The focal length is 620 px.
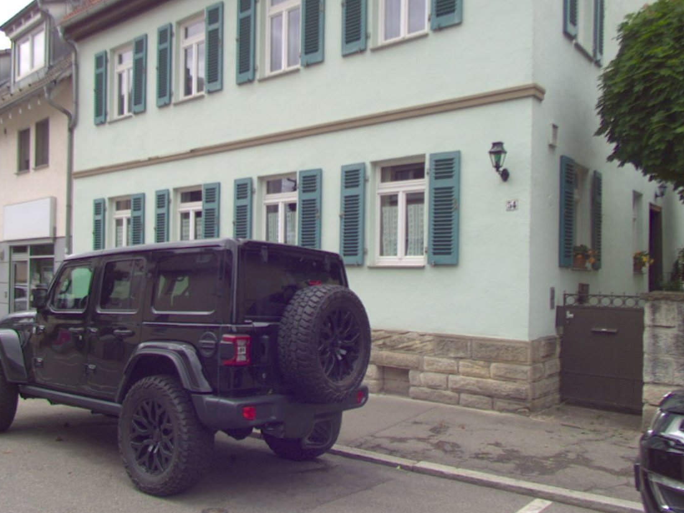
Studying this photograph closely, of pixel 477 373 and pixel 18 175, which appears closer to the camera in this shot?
pixel 477 373

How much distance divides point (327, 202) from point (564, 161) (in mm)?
3182

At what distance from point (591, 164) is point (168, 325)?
280 inches

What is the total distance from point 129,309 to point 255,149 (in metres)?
5.54

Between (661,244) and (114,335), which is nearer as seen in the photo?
(114,335)

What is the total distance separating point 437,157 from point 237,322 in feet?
15.1

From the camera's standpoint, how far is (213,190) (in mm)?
10579

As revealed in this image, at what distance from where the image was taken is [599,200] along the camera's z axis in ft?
31.5

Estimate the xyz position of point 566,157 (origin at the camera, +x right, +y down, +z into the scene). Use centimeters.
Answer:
(283, -123, 840)

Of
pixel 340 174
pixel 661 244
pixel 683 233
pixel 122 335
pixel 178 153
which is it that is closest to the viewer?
pixel 122 335

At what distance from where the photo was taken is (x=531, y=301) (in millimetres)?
7493

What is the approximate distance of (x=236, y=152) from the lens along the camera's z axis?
10.4 metres

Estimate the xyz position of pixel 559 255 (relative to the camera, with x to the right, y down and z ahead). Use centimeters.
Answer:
(272, -1, 828)

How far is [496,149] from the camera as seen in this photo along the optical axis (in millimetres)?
7749

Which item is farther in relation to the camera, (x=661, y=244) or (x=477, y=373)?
(x=661, y=244)

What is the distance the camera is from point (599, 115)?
386 inches

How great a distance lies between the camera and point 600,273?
9715 millimetres

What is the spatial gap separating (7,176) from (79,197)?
173 inches

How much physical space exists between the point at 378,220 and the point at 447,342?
1.96 meters

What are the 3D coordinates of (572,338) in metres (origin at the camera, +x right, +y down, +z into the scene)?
(2.82, 1.00, 8.09)

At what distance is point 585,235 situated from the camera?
30.6 feet

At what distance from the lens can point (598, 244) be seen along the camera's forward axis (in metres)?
9.49

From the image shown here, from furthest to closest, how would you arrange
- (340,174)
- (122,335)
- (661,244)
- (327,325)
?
(661,244)
(340,174)
(122,335)
(327,325)
